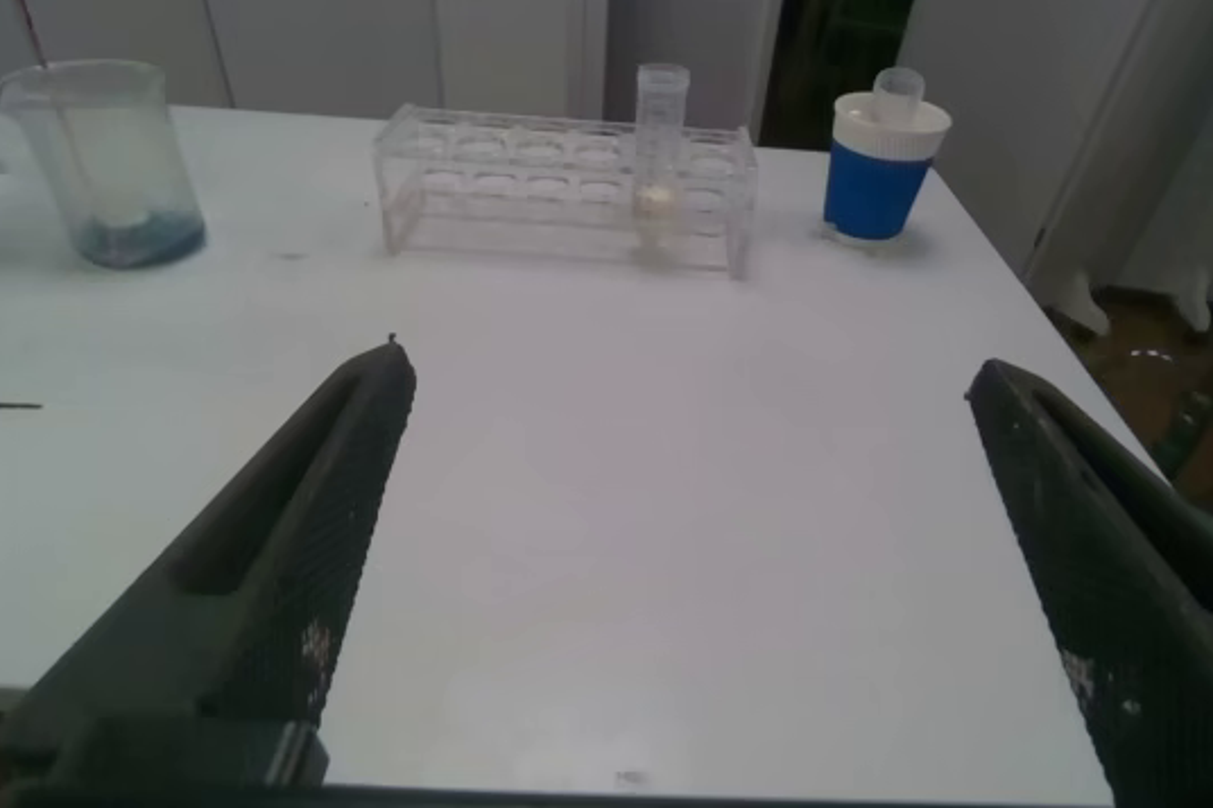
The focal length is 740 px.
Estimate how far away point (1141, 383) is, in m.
1.604
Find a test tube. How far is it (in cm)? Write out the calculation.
Pixel: (664, 80)
Edges: (655, 212), (665, 63)
Apparent size = sqrt((665 - 655)^2 + (212 - 63)^2) = 149 px
Real size ≈ 8.7 cm
Depth = focal length * real size / apparent size = 740 * 8.7 / 149 = 43.2 cm
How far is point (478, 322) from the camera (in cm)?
42.9
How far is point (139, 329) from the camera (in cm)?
40.6
